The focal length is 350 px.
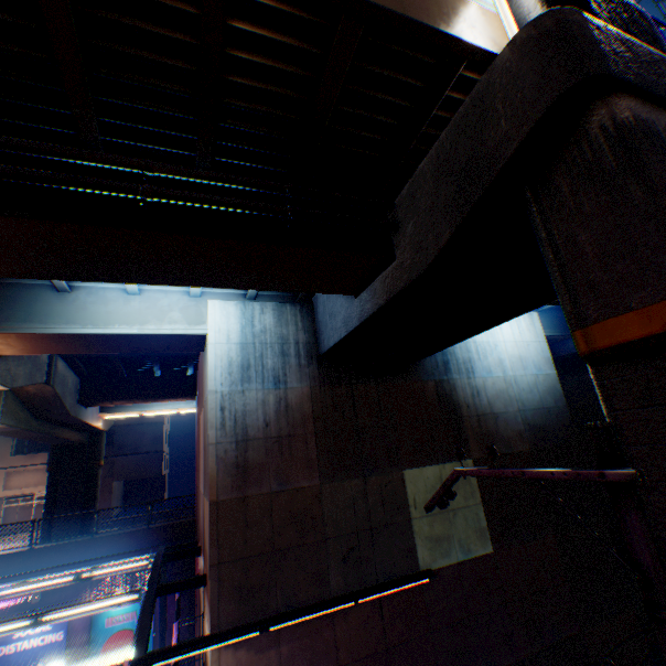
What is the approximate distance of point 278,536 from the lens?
10046 mm

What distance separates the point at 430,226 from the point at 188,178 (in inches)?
179

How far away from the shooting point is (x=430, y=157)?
22.0 ft

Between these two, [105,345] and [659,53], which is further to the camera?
[105,345]

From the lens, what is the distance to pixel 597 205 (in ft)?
14.8

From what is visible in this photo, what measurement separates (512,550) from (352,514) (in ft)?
20.6

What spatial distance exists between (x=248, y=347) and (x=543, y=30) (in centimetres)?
989

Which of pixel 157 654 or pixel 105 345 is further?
pixel 105 345

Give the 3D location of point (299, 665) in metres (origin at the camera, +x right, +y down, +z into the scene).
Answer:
(-0.87, 8.57, 9.28)

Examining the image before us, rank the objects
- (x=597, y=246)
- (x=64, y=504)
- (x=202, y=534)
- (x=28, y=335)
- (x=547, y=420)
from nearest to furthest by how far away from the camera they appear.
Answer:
(x=597, y=246) → (x=28, y=335) → (x=202, y=534) → (x=547, y=420) → (x=64, y=504)

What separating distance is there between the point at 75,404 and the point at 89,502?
1202 centimetres

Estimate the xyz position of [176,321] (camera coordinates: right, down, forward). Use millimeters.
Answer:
(-4854, -377, 10950)

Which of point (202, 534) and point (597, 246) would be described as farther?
point (202, 534)

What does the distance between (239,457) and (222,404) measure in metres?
1.63

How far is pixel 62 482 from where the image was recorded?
82.1 ft

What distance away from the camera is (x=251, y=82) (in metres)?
5.46

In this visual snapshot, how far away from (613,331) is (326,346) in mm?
8157

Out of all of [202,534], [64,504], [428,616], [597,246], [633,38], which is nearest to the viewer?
[597,246]

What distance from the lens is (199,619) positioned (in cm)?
1497

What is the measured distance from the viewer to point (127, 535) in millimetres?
18260

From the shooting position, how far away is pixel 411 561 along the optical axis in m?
11.2

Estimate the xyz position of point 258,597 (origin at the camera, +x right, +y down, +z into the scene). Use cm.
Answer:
(-196, 694, 942)

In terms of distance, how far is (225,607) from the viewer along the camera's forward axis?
9095 millimetres
